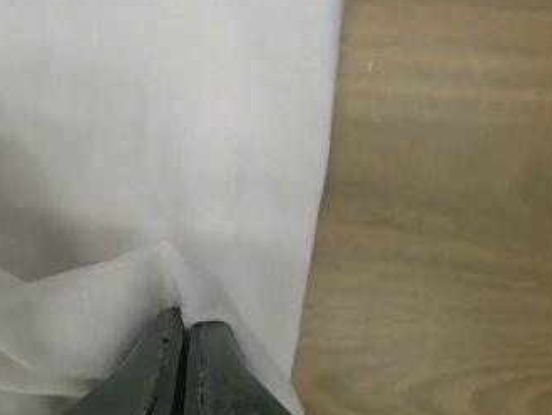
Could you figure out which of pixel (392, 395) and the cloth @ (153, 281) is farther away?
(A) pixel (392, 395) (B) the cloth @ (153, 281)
A

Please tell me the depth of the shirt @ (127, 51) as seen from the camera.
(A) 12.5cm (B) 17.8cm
B

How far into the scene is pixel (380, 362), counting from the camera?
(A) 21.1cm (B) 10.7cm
A

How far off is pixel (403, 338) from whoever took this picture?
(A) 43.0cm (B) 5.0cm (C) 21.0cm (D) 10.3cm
C

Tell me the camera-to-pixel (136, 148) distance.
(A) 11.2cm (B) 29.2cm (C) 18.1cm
C

